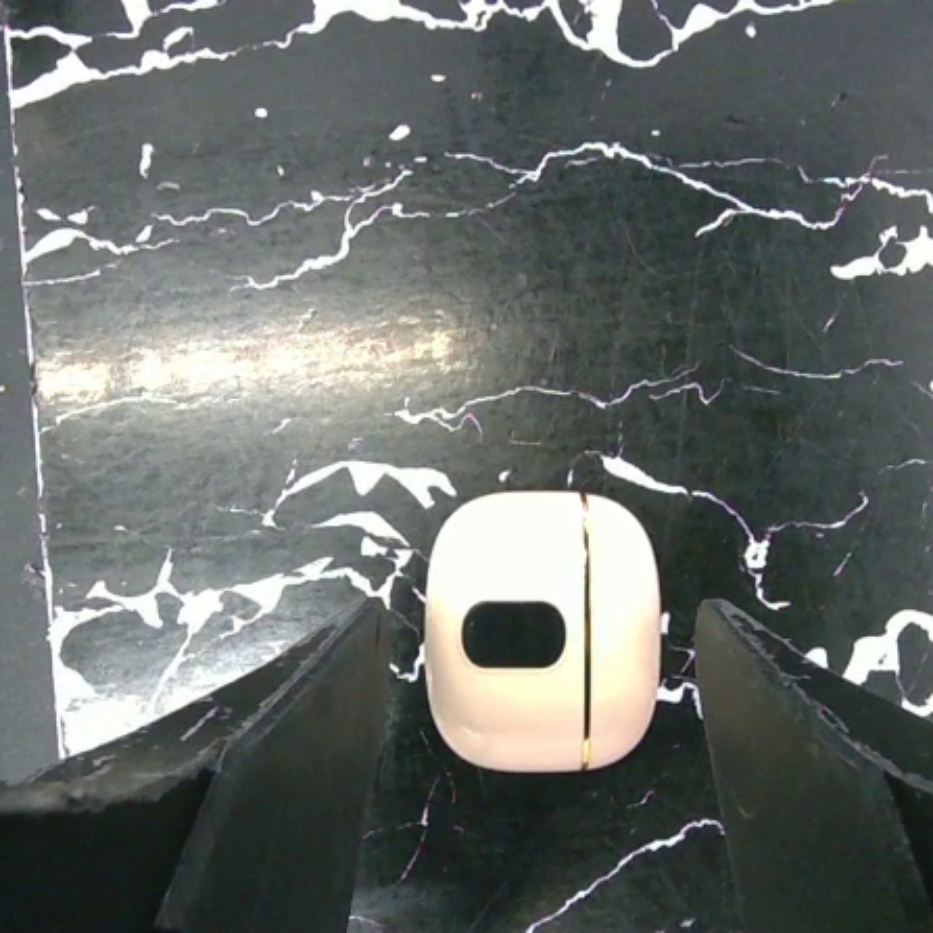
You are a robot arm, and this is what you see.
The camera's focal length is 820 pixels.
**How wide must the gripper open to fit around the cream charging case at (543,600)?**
44 mm.

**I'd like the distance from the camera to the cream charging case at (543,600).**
150 mm.

